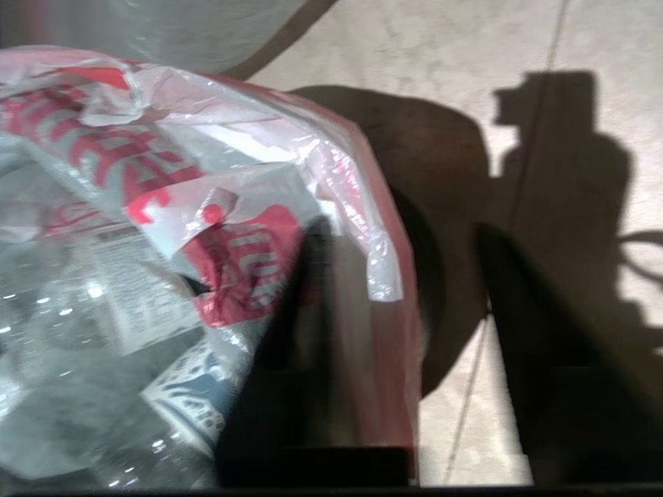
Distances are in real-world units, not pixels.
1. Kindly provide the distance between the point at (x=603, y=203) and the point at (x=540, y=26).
About 12.9 cm.
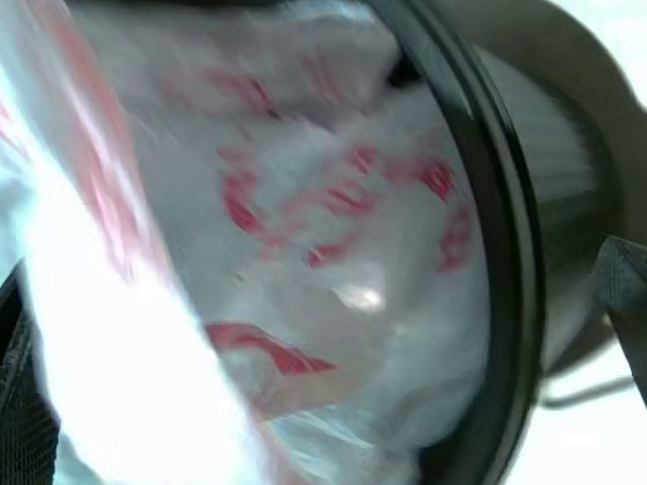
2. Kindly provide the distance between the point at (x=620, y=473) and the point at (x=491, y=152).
About 32.2 cm.
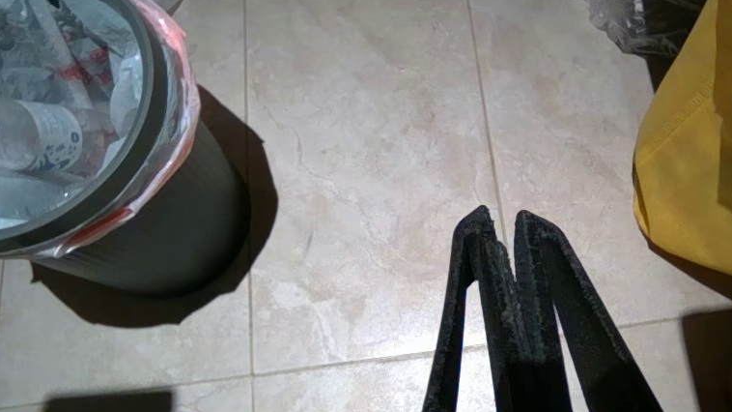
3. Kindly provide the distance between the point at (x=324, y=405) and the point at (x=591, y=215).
About 37.6 cm.
